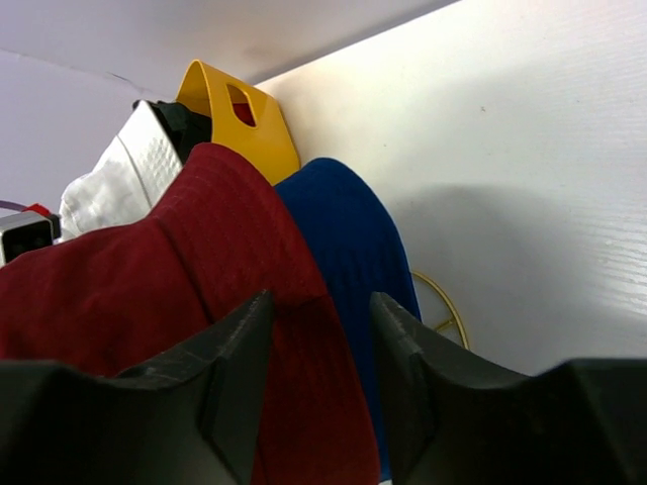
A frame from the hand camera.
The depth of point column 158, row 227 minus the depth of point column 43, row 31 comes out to -394 mm.
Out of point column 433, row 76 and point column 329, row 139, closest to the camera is point column 433, row 76.
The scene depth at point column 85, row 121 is 739 mm.
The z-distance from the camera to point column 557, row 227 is 230 mm.
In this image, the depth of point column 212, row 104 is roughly 413 mm.
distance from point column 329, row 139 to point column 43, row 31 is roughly 473 mm
